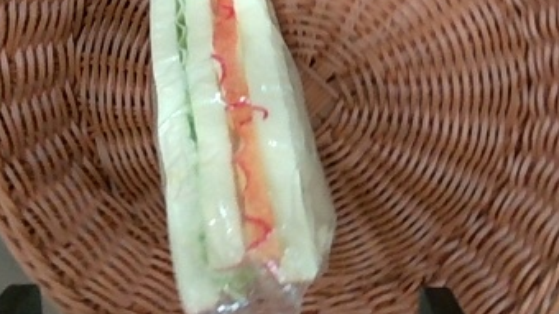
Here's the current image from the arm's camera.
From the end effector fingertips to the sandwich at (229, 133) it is 7cm.
